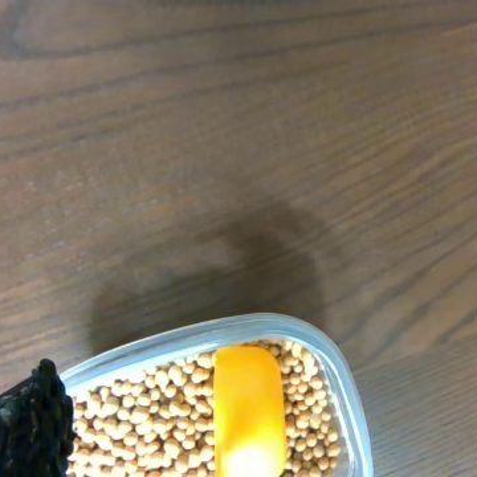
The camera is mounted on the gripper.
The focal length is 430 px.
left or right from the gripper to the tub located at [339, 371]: Right.
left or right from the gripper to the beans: Left.
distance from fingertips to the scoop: 0.097 metres.
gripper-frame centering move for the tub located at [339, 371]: 0.035 metres right, 0.073 metres down.
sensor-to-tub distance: 0.205 metres.
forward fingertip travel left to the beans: 0.083 metres.
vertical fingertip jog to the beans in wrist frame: 0.096 metres down.
